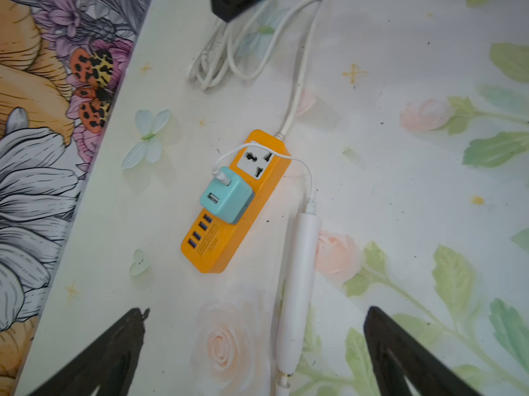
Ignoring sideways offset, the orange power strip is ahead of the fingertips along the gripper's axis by 0.139 meters.
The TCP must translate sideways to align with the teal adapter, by 0.030 meters left.
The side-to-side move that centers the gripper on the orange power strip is 0.048 meters left.
